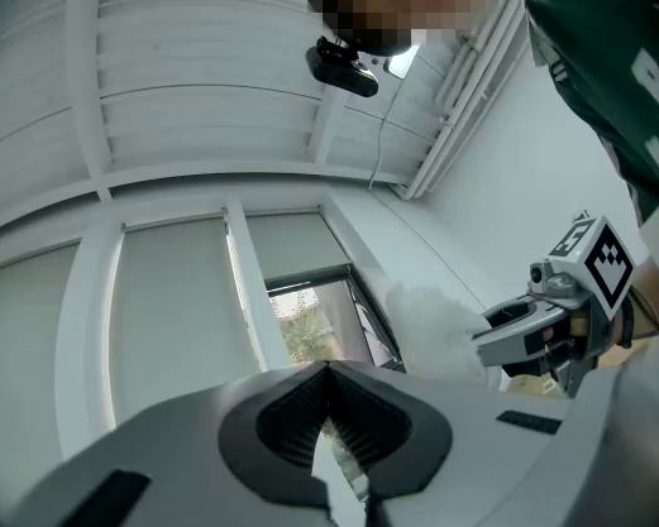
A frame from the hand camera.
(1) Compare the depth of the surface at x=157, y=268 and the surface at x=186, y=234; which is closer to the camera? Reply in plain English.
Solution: Between the surface at x=157, y=268 and the surface at x=186, y=234, the one more in the foreground is the surface at x=157, y=268.
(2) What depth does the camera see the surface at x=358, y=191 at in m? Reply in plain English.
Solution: The range from the camera to the surface at x=358, y=191 is 1.753 m.
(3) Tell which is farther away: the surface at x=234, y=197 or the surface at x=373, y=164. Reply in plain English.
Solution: Between the surface at x=234, y=197 and the surface at x=373, y=164, the greater distance from the camera belongs to the surface at x=373, y=164.
